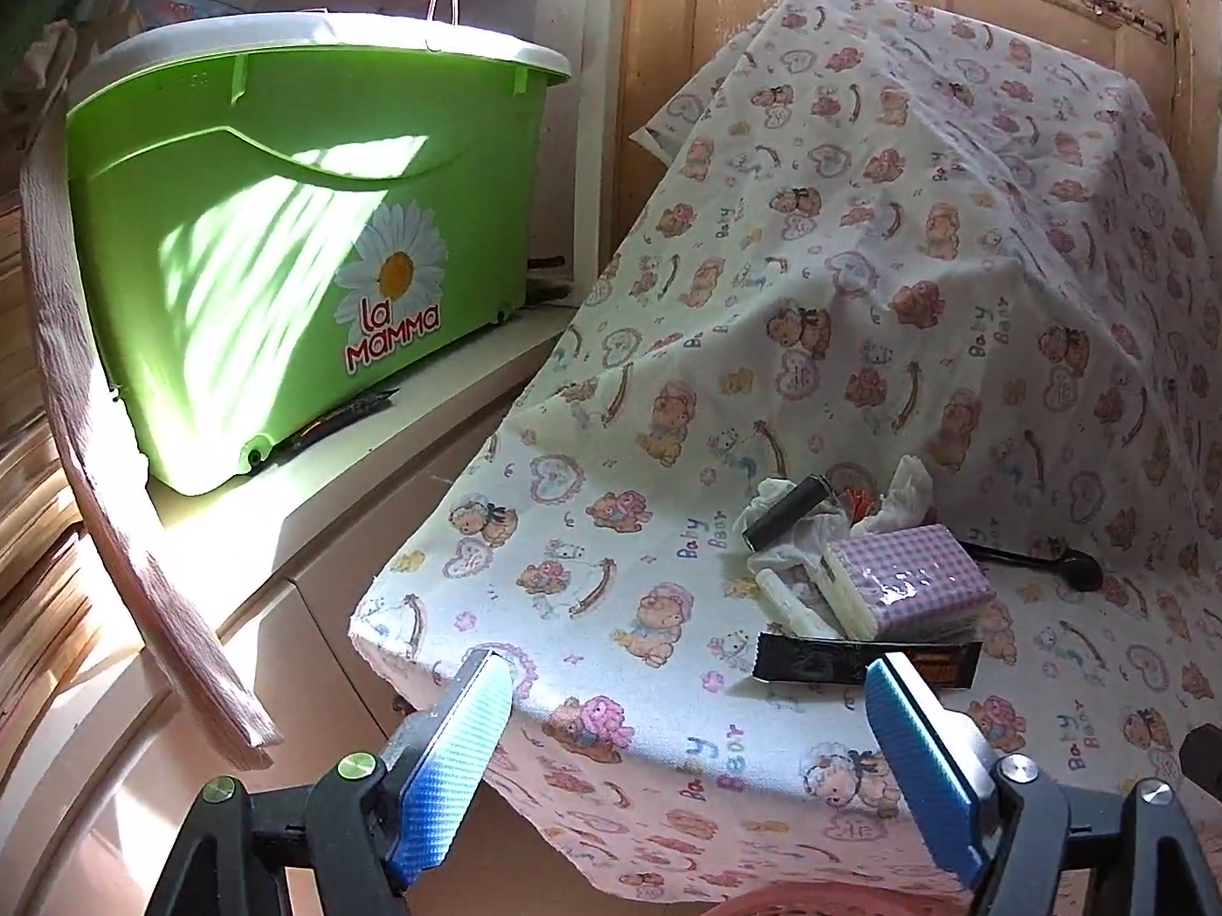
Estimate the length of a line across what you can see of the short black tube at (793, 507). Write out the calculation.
True size ≈ 5.1 cm
Opposite edges: (748, 544), (826, 480)
Apparent size = √((826 − 748)² + (544 − 480)²) = 101 px
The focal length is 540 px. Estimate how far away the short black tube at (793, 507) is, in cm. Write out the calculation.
Depth = focal length × true size / apparent size = 540 × 5.1 / 101 = 27.3 cm
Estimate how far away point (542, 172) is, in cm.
49.2
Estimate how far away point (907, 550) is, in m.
0.235
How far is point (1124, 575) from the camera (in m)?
0.272
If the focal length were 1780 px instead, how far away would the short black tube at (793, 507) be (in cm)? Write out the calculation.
Depth = focal length × true size / apparent size = 1780 × 5.1 / 101 = 89.9 cm
